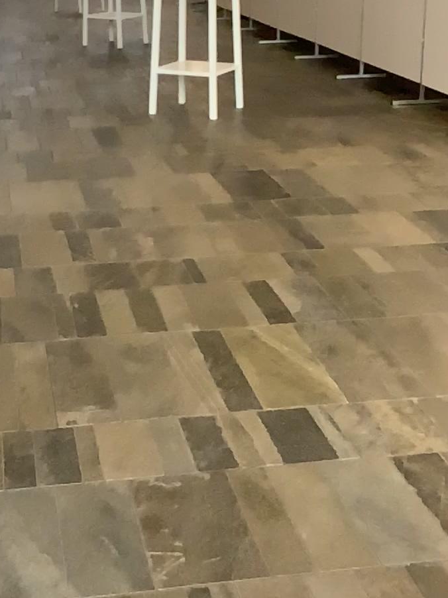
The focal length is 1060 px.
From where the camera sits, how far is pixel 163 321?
3.65 meters

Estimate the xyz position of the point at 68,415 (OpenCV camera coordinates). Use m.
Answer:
(-0.44, 0.33, 3.00)

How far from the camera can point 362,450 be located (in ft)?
9.34

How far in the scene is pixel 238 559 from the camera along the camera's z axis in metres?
2.39

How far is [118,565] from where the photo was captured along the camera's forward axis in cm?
236

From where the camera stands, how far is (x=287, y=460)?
2.79 m

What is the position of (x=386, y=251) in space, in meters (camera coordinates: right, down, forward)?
(0.66, -0.19, 4.36)

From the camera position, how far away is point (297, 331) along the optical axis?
3595 mm

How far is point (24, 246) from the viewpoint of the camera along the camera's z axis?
4.36m

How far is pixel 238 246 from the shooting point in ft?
14.5

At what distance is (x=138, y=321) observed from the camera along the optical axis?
3.65 m
